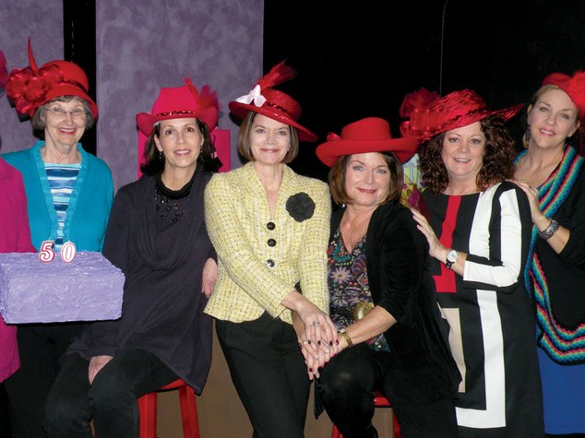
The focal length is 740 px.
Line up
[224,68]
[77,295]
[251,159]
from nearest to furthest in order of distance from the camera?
1. [77,295]
2. [251,159]
3. [224,68]

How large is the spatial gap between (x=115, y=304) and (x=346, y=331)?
831 millimetres

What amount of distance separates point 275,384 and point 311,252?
1.65ft

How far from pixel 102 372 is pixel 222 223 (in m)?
0.69

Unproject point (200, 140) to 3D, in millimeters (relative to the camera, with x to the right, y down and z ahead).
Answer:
(-382, -326, 3069)

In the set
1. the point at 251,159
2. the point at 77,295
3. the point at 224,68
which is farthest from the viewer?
the point at 224,68

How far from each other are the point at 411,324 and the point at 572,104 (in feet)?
3.78

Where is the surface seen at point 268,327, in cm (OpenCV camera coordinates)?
(-9, 41, 278)

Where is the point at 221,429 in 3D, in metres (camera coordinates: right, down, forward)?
(-0.30, 0.90, 3.16)

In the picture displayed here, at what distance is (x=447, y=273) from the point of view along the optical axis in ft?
9.30

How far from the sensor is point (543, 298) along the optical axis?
294 cm

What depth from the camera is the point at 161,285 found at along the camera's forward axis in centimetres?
286

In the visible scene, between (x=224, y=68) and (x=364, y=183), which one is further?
(x=224, y=68)

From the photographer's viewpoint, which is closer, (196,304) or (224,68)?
(196,304)

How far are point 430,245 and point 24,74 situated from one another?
1844mm

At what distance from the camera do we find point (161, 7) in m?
4.64

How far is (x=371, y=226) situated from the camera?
9.12 feet

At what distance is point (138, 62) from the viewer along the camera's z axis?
4.51m

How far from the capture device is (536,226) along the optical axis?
9.42 ft

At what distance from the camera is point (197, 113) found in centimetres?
305

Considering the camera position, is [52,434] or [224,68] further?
[224,68]

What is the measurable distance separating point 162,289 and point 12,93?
1114 mm

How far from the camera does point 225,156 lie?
15.7ft
